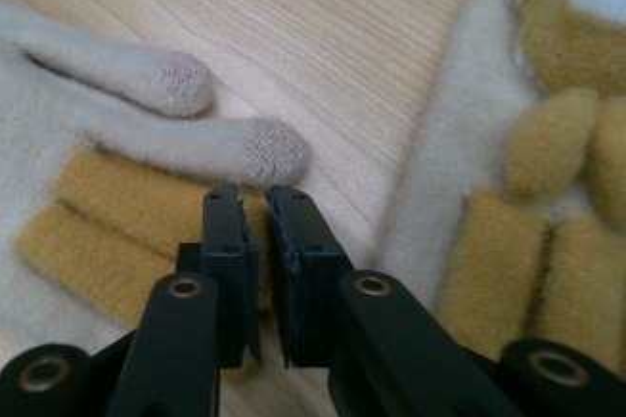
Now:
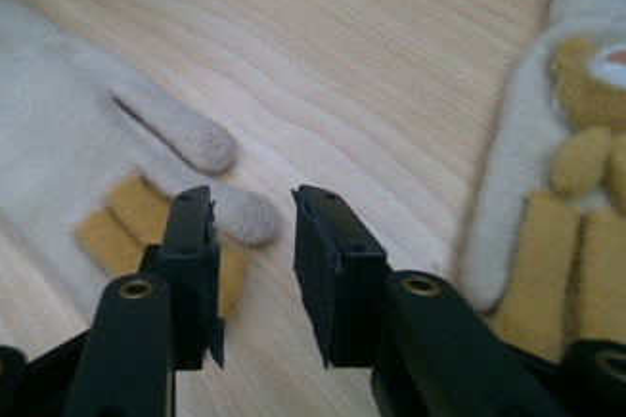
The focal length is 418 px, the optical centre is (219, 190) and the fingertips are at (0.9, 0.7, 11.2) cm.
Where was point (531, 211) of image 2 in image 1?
[471, 222]
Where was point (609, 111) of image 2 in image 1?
[596, 63]
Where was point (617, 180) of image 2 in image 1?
[604, 172]
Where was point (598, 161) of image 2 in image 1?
[575, 142]
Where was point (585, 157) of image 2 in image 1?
[556, 137]
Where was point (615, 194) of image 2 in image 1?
[600, 193]
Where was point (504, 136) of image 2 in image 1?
[440, 106]
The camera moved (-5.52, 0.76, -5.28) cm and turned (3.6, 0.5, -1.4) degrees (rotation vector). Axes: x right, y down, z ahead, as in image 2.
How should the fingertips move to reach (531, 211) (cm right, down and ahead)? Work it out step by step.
Match in image 1: (471, 222)
Lens distortion: small
Corrected for the turn = (471, 222) rotated by (-3.6, -0.5, 1.4) degrees = (467, 254)
Shift in x = 467 - 531 = -64 px
Pixels from centre = 467 - 219 = 248 px
Depth = (focal length * move right - pixels from centre * move ahead) / shift = (418 * (-5.52) - 248 * (-5.28)) / (-64) = (-2307.36 - (-1309.44)) / (-64) = -997.92 / (-64) = 15.6 cm
Right of the camera ~ 11.8 cm
Down from the camera ~ 0.8 cm
Offset = (right, down, depth) - fingertips = (11.8, 0.8, 15.6) - (0.9, 0.7, 11.2) = (10.9, 0.1, 4.4) cm
Between the fingers? no
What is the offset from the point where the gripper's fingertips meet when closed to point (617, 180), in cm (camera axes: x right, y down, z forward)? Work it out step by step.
Match in image 1: (604, 172)
Lens distortion: small
Corrected for the turn = (604, 172) rotated by (-3.6, -0.5, 1.4) degrees = (597, 208)
Shift in y = 208 - 180 = 28 px
Pixels from centre = 208 - 190 = 18 px
Depth = (focal length * move down - pixels from centre * move ahead) / shift = (418 * 0.76 - 18 * (-5.28)) / 28 = (317.68 - (-95.04)) / 28 = 412.72 / 28 = 14.7 cm
Right of the camera = (x - centre x) * depth / focal length = (617 - 219) * 14.7 / 418 = 14.0 cm
Down from the camera = (y - centre y) * depth / focal length = (180 - 190) * 14.7 / 418 = -0.4 cm
Offset = (right, down, depth) - fingertips = (14.0, -0.4, 14.7) - (0.9, 0.7, 11.2) = (13.1, -1.1, 3.5) cm
Between the fingers? no
